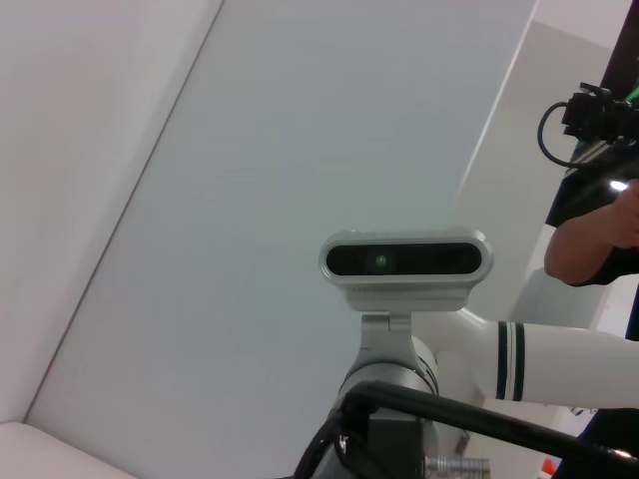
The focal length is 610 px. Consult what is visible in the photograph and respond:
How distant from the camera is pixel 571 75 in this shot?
6.337ft

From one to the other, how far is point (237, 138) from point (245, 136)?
1.1 centimetres

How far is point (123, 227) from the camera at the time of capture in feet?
2.553

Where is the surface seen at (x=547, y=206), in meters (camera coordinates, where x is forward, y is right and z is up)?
(1.891, 0.724, 0.112)

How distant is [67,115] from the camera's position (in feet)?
2.006

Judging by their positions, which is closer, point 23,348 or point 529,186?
point 23,348

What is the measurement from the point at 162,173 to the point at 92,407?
0.303 m

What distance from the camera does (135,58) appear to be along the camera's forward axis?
2.247ft

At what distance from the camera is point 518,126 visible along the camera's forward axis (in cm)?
192.8

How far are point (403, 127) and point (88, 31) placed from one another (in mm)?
368

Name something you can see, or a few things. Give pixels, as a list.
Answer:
- glasses (480, 420)

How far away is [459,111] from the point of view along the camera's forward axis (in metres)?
0.742

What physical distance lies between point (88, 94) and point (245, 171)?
0.210 m

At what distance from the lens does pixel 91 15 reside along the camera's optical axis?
594mm

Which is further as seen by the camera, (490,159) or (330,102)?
(490,159)

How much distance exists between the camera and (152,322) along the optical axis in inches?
29.85

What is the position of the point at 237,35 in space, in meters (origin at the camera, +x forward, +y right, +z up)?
(0.795, -0.099, 0.270)

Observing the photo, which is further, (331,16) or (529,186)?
(529,186)
